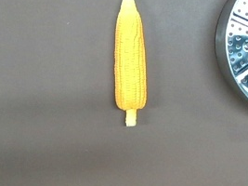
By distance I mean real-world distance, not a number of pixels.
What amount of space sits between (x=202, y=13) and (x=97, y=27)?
0.173 metres

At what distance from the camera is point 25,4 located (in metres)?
0.600

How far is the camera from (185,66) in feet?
1.963

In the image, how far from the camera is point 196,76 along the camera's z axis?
0.599 m

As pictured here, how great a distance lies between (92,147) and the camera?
2.053 ft

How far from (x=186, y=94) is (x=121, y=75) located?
4.64 inches

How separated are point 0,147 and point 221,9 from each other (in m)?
0.443

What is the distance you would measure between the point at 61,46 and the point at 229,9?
273 millimetres

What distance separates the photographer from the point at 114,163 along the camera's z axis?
24.68 inches

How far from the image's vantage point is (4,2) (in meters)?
0.601

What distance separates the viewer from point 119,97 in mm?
580

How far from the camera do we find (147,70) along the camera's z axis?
1.978 feet

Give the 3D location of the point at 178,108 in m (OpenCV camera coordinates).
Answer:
(0.094, 0.026, 0.608)

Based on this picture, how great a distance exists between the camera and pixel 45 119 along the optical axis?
624mm

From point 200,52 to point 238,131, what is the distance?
15.1cm

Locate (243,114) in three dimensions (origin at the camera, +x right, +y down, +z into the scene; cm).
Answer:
(20.3, 3.7, 60.3)

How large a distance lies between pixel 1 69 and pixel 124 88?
0.212 metres

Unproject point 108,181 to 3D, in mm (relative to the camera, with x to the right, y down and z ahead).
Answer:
(-27, 157, 632)
